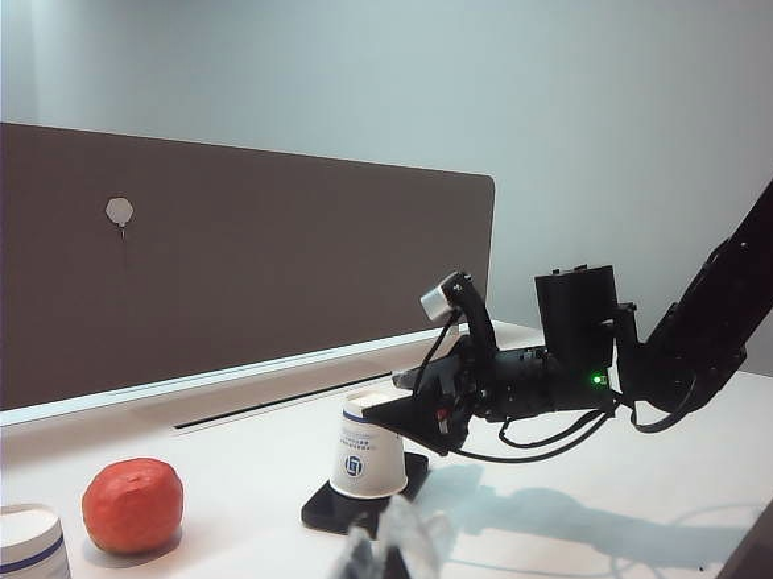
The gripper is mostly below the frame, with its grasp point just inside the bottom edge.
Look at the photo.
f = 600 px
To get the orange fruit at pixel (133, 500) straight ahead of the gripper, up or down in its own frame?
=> down
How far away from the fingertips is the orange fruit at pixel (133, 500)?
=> 16.6 inches
